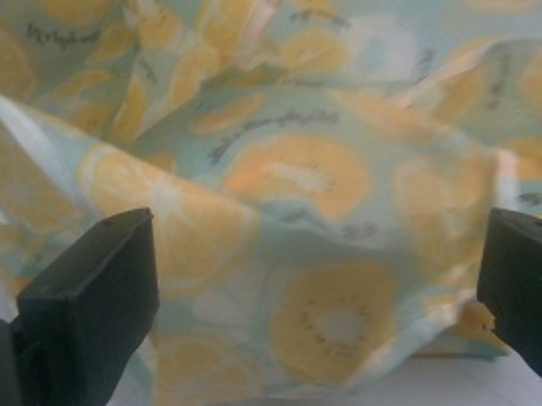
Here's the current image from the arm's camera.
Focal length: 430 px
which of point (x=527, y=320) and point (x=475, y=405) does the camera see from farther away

Point (x=475, y=405)

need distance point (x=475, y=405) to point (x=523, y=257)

12.9 cm

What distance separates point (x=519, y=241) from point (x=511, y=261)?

0.4 cm

